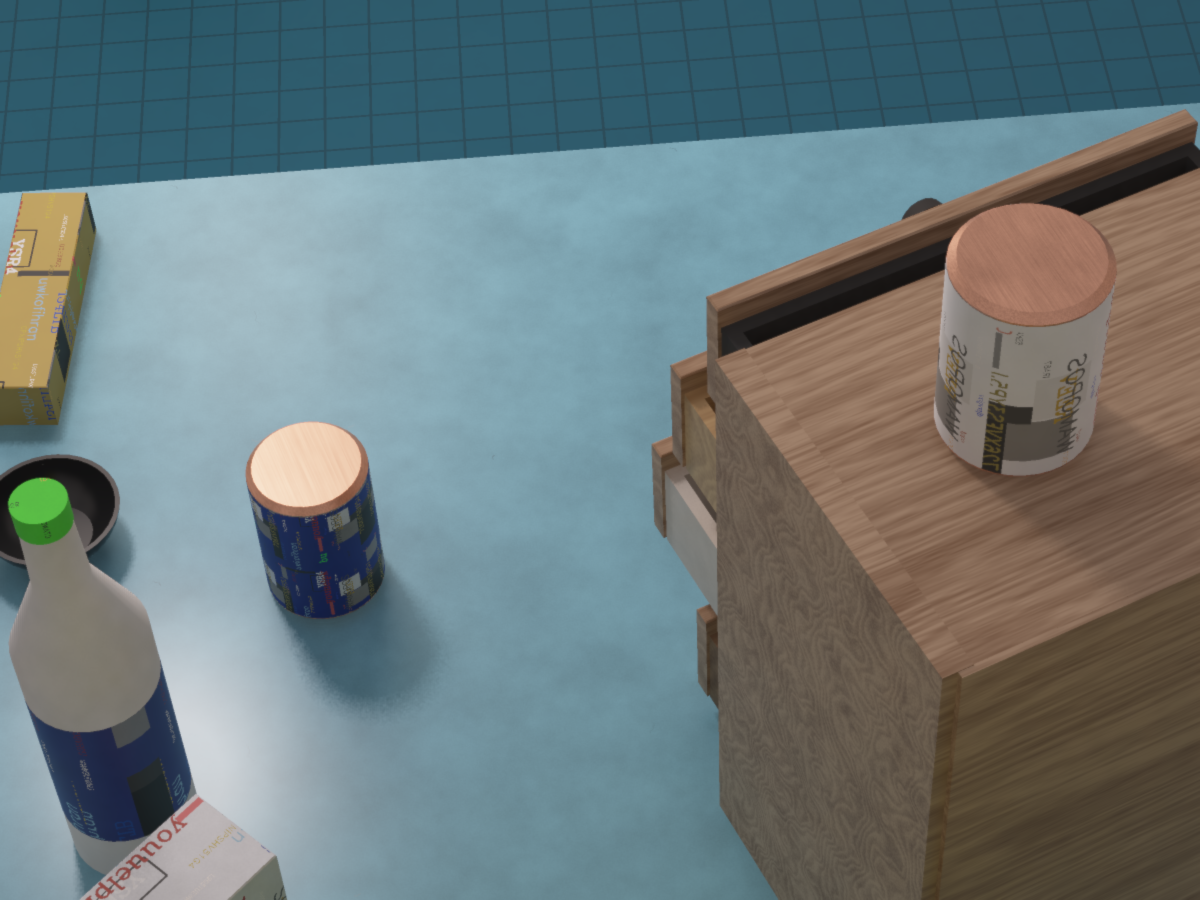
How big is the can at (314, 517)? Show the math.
Physical size ~ 12.5 cm
Edge pixels: (299, 423), (331, 617)
Size in the image = sqrt((331 - 299)**2 + (617 - 423)**2) = 197 px
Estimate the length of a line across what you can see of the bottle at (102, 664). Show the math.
Physical size ~ 7.5 cm
Edge pixels: (22, 692), (156, 647)
Size in the image = sqrt((156 - 22)**2 + (692 - 647)**2) = 141 px
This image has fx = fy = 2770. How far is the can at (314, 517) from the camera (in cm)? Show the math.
Distance = focal length * physical size / size in the image = 2770 * 12.5 / 197 = 175.8 cm
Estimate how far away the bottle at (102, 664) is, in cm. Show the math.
Distance = focal length * physical size / size in the image = 2770 * 7.5 / 141 = 147.3 cm
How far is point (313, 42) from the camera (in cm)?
297.8
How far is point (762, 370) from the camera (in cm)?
131.9
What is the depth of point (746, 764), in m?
1.537
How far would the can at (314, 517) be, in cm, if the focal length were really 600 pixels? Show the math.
Distance = focal length * physical size / size in the image = 600 * 12.5 / 197 = 38.1 cm
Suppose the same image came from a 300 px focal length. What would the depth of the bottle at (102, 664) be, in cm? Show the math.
Distance = focal length * physical size / size in the image = 300 * 7.5 / 141 = 16.0 cm
